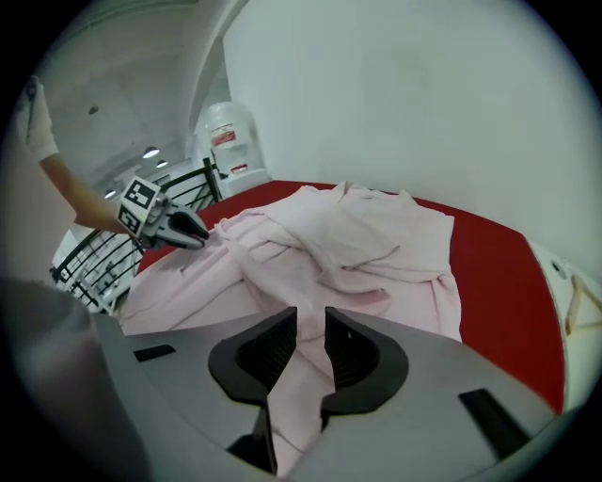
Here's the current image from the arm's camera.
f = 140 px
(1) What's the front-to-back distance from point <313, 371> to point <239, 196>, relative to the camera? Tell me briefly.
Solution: 58.4 cm.
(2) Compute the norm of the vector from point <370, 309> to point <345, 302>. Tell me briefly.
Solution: Around 2.8 cm, point to point.
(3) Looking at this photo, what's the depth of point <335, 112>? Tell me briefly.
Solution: It's 41.0 cm away.
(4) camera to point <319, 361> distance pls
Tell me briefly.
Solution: The depth is 10.7 cm.
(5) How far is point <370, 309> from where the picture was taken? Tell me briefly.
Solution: 13.9 cm or so.
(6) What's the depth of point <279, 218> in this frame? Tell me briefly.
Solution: 33.9 cm.
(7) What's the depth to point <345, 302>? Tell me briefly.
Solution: About 15.3 cm.
